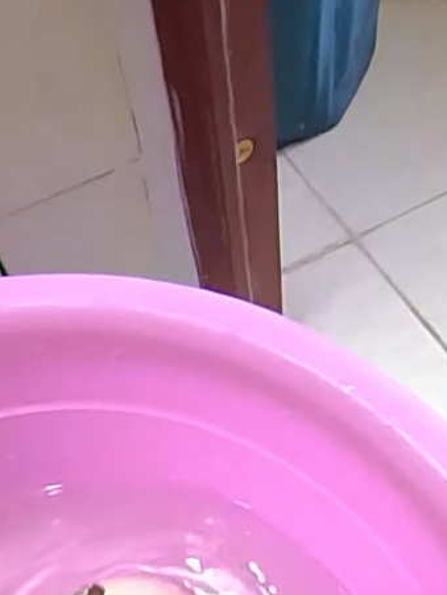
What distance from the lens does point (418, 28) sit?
1031 millimetres

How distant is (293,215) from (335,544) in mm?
460

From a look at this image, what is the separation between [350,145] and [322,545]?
64.6cm

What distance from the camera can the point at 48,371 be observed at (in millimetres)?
347

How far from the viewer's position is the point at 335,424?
0.297m

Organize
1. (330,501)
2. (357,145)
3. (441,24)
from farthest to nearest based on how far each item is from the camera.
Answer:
(441,24), (357,145), (330,501)

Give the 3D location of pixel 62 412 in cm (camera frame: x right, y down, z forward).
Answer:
(-7.7, 5.5, 36.4)

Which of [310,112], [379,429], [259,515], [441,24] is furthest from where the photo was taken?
[441,24]

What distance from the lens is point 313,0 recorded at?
688 millimetres

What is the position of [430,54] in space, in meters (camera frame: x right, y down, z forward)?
(0.274, -0.318, 1.029)

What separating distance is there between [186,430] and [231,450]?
23mm

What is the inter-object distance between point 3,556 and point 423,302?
1.502 feet

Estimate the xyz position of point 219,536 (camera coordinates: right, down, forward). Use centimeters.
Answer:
(-0.2, 12.7, 39.9)

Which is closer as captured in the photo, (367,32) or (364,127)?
(367,32)

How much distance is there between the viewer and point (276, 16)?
677mm

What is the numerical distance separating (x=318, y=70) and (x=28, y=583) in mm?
548

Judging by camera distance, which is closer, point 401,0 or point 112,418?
point 112,418

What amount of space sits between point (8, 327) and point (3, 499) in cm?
11.6

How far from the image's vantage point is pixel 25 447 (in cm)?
37.8

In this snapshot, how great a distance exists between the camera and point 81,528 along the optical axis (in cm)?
41.1

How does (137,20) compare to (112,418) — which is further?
(137,20)

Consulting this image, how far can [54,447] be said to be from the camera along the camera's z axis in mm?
381

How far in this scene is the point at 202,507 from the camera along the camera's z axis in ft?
1.289
